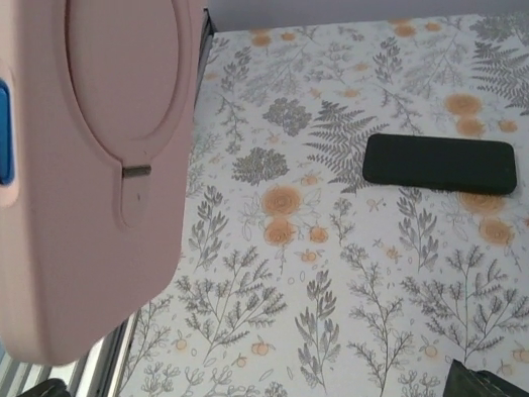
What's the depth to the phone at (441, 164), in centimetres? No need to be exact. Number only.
44

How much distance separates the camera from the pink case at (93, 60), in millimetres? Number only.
88

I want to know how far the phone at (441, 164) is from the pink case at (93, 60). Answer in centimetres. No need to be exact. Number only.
42

